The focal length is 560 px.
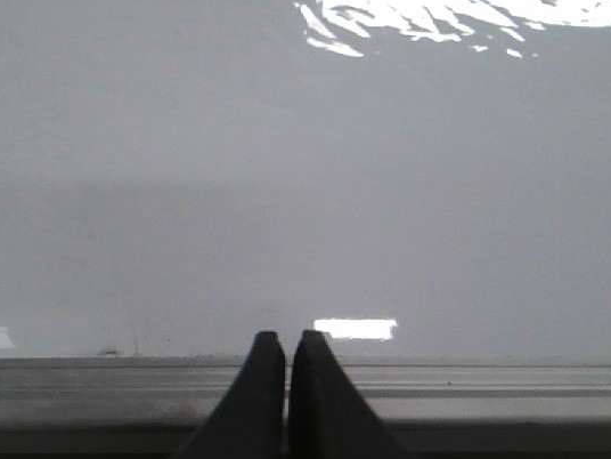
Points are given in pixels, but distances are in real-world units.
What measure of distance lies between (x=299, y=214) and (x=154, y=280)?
2.00 inches

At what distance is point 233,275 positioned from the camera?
17.9 centimetres

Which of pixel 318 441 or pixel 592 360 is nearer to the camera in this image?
pixel 318 441

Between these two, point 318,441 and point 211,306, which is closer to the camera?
point 318,441

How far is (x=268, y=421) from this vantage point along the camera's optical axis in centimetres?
8.0

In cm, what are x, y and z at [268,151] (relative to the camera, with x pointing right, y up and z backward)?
(-1.2, 2.5, -18.0)

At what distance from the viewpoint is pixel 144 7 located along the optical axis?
0.18 meters

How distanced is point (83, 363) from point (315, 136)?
0.10m

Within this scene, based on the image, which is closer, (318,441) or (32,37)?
(318,441)

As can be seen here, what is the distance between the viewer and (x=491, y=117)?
18.2 centimetres

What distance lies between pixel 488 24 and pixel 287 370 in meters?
0.14

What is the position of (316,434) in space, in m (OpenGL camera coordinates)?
(0.001, -0.028, -0.078)

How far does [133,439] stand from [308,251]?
0.08 metres

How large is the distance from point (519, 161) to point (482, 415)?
7.9 centimetres

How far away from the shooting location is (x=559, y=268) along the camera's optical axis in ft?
0.59

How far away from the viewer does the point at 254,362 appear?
9.7 centimetres

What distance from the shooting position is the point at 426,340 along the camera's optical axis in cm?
17.9

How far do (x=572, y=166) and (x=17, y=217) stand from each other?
17.8 cm

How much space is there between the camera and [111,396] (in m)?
0.17

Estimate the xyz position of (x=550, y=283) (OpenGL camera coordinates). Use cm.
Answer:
(7.6, -1.7, -17.9)

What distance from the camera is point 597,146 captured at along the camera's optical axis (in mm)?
184
